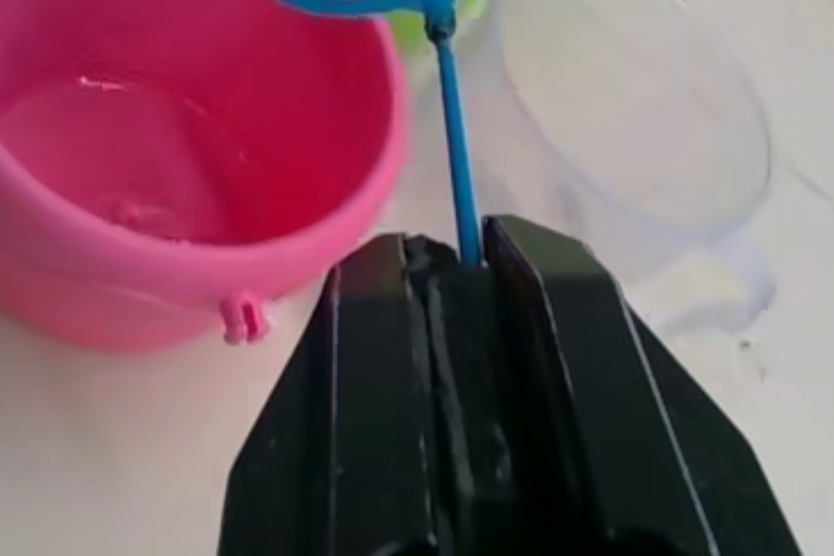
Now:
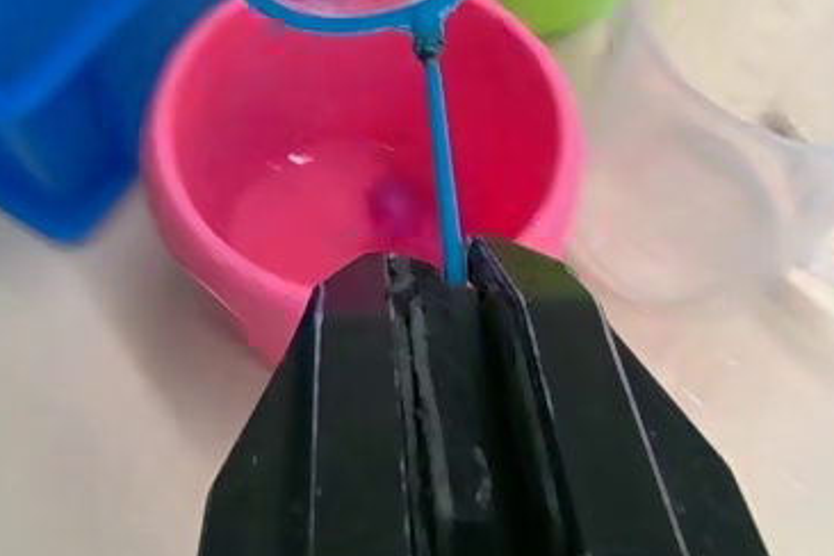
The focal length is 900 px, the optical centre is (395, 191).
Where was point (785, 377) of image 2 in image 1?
hidden
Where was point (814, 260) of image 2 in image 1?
hidden
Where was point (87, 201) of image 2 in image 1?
out of view
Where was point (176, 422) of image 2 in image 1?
out of view
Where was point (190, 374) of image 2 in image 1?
out of view
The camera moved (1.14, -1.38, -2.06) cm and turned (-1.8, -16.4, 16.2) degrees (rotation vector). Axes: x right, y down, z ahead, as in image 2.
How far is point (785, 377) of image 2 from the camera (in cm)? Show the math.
Match in image 1: hidden, so can't triangulate
Estimated depth ≈ 28.1 cm
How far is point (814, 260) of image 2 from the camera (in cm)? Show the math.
Match in image 1: hidden, so can't triangulate
Estimated depth ≈ 29.9 cm
